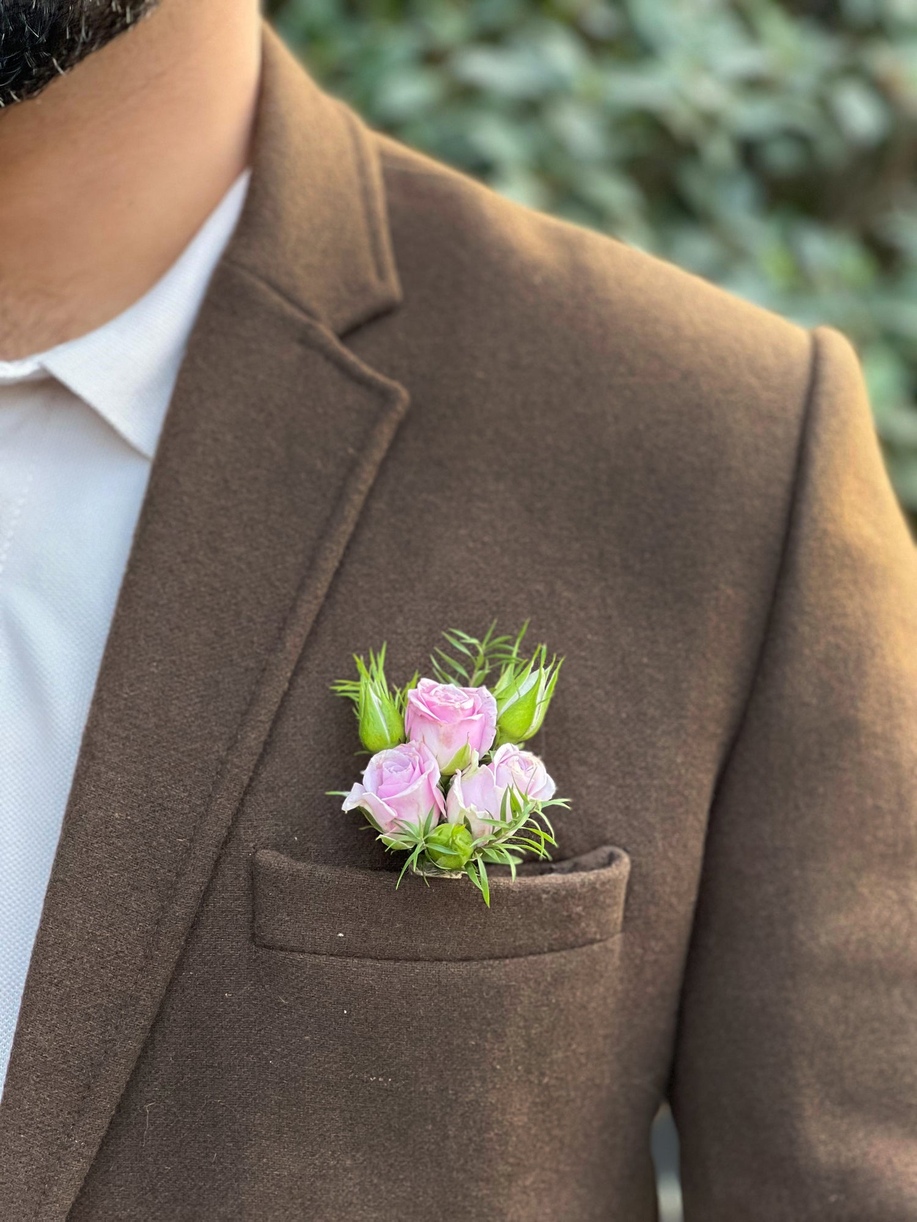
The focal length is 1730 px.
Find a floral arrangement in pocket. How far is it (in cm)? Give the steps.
Location: (457, 755)
Opposite edges: (452, 875), (460, 633)
Size in pixels = sqrt((460 - 452)^2 + (875 - 633)^2) = 242 px
Physical size ≈ 6.8 cm
Distance from the camera = focal length * physical size / size in pixels = 1730 * 6.8 / 242 = 48.6 cm
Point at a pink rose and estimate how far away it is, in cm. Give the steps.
Location: (493, 786)
Opposite edges: (446, 814), (541, 762)
Size in pixels = sqrt((541 - 446)^2 + (814 - 762)^2) = 108 px
Physical size ≈ 3.0 cm
Distance from the camera = focal length * physical size / size in pixels = 1730 * 3.0 / 108 = 48.1 cm
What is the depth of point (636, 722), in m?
0.533
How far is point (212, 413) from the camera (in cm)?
52.7
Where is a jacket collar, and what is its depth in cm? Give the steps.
Location: (314, 201)
Opposite edges: (265, 25), (343, 333)
Size in pixels = sqrt((343 - 265)^2 + (333 - 25)^2) = 318 px
Physical size ≈ 10.3 cm
Distance from the camera = focal length * physical size / size in pixels = 1730 * 10.3 / 318 = 56.0 cm
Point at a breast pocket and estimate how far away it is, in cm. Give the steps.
Location: (436, 911)
Opposite edges: (257, 911), (620, 908)
Size in pixels = sqrt((620 - 257)^2 + (911 - 908)^2) = 363 px
Physical size ≈ 10.5 cm
Distance from the camera = focal length * physical size / size in pixels = 1730 * 10.5 / 363 = 50.0 cm
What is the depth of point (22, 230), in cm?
54.4
